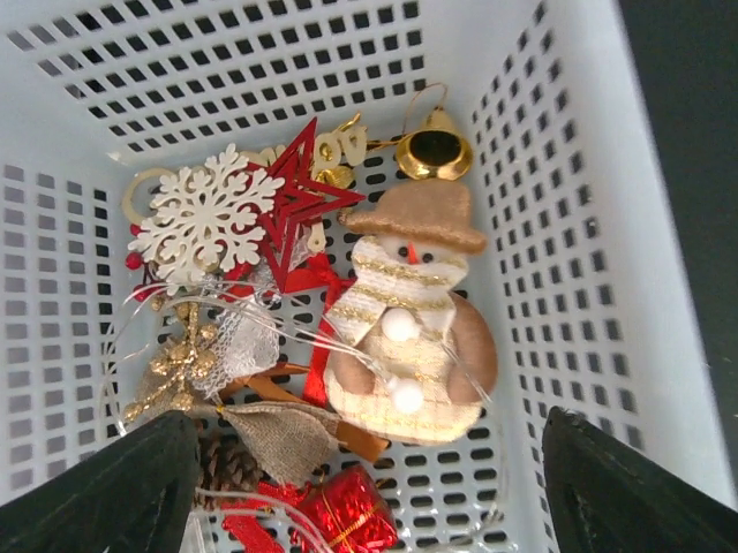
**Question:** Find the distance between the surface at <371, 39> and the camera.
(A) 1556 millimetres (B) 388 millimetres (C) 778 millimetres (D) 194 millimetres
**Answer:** (D) 194 millimetres

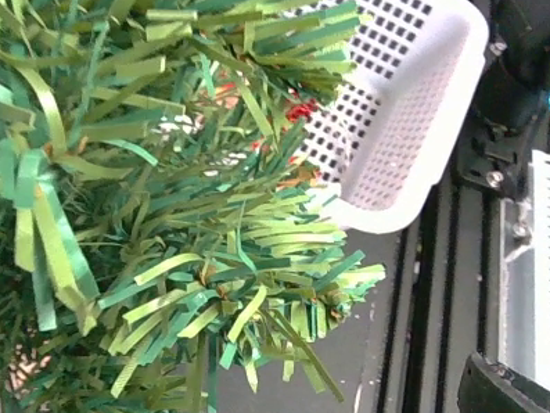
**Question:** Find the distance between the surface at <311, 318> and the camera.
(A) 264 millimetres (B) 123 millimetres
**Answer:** (B) 123 millimetres

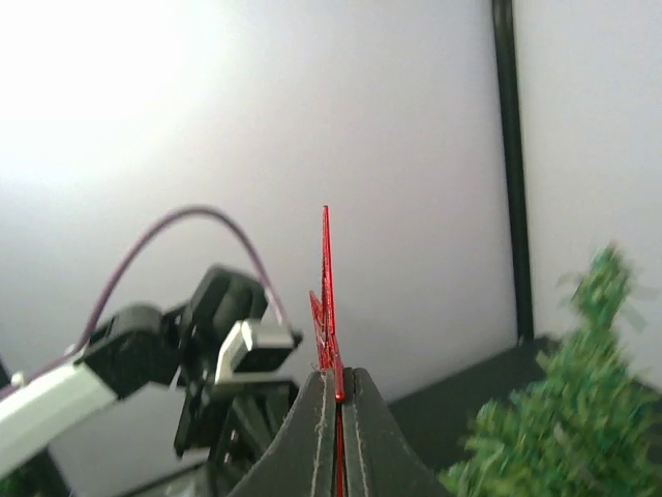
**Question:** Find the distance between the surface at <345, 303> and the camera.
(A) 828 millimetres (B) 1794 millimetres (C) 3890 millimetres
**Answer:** (A) 828 millimetres

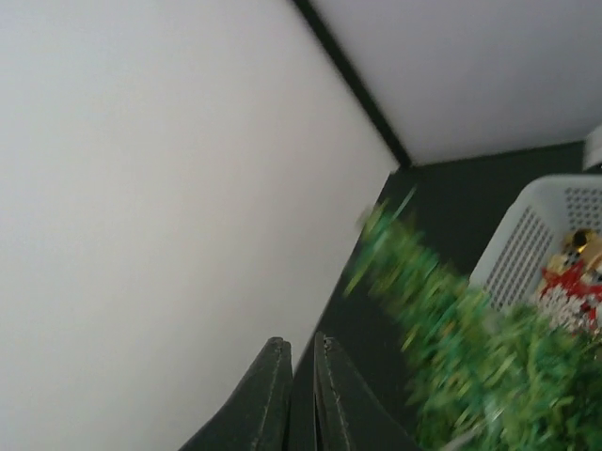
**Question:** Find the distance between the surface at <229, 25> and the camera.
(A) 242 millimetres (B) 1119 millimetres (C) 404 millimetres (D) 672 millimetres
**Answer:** (D) 672 millimetres

